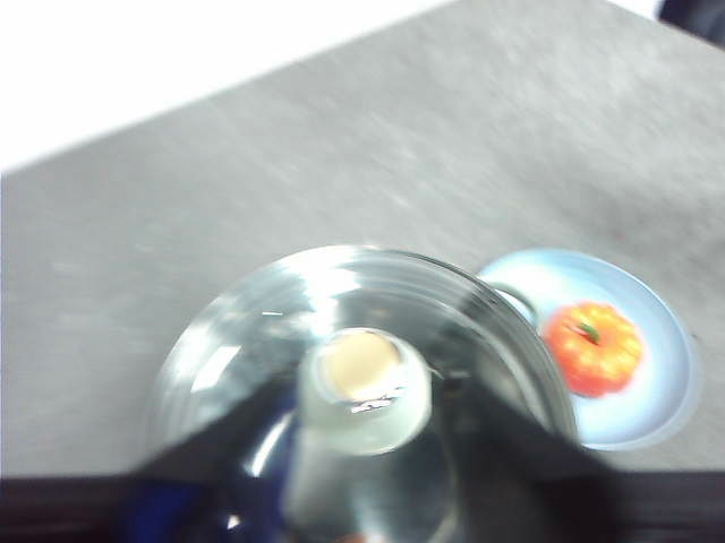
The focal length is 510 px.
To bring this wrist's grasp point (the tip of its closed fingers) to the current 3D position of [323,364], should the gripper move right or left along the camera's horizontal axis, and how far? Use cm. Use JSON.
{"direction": "left", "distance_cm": 2.4}

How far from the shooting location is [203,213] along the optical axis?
0.594 meters

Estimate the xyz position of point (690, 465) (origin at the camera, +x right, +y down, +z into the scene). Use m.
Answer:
(0.257, 0.156, 0.415)

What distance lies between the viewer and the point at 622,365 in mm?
412

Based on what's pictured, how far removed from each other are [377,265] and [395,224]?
0.224m

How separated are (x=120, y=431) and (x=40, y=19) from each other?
1.468 ft

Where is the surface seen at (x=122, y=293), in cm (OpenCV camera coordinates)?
(-25.1, 2.2, 52.3)

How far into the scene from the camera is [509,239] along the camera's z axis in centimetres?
56.7

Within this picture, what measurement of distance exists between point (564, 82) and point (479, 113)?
152mm

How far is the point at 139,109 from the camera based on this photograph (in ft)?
2.243

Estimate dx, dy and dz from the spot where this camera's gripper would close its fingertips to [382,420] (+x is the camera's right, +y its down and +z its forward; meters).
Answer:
(0.006, 0.048, 0.128)

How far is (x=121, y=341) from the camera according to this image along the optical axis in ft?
1.604

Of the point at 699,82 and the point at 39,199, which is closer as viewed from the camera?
the point at 39,199

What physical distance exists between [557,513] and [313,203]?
55.5 centimetres

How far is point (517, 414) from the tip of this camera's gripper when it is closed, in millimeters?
44

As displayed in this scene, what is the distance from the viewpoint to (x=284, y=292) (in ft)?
1.164

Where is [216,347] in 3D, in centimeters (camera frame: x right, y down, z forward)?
(-9.8, 4.8, 32.8)

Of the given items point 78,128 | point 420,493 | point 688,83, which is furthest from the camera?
point 688,83

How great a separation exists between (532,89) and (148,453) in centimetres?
66.7

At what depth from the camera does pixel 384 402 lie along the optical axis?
0.248 m

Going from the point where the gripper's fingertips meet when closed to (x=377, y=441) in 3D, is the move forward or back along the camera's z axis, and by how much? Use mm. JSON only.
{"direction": "forward", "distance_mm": 126}

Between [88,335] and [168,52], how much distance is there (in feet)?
1.245

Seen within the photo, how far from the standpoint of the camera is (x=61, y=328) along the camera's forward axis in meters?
0.498

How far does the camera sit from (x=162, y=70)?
66.9cm

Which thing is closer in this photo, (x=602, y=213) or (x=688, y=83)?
(x=602, y=213)

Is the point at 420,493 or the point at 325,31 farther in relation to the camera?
the point at 325,31

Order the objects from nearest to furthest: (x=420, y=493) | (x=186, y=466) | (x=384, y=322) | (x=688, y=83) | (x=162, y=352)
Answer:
1. (x=186, y=466)
2. (x=420, y=493)
3. (x=384, y=322)
4. (x=162, y=352)
5. (x=688, y=83)
